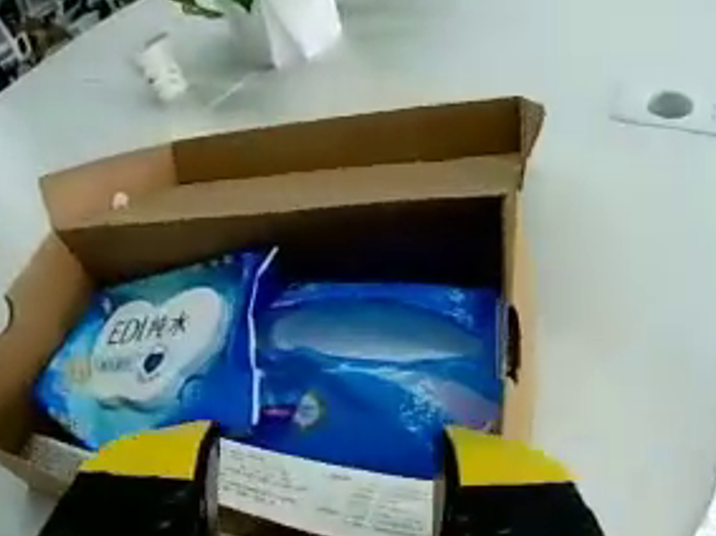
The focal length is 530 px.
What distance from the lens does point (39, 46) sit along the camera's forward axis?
4.114 meters

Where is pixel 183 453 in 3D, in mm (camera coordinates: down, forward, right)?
(35, 91, -31)

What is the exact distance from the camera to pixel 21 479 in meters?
0.266

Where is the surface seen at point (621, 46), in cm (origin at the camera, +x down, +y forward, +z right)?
(-20.4, 44.4, 26.2)

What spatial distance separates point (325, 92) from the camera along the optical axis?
0.545m

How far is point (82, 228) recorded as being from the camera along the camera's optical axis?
1.015 feet

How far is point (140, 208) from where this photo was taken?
344 millimetres

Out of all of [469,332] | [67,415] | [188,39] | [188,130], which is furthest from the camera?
[188,39]

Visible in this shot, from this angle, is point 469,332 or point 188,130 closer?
point 469,332

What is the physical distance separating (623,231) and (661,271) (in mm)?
40

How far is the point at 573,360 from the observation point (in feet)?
0.832

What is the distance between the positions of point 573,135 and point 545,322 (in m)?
0.175

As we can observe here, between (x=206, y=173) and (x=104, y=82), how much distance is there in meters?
0.622

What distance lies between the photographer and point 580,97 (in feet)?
1.331

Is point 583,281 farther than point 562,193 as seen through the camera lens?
No

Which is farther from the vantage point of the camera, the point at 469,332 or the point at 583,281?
the point at 583,281

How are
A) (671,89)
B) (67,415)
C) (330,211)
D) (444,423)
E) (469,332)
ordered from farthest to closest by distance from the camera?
1. (671,89)
2. (67,415)
3. (330,211)
4. (469,332)
5. (444,423)

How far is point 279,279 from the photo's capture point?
26.7 cm

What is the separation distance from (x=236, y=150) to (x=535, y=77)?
276 millimetres

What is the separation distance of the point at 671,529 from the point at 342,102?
1.524ft

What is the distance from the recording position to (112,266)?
0.328 metres

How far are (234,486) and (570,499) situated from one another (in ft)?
0.479

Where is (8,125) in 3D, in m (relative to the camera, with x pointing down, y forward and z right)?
(-0.275, 0.921, -0.735)
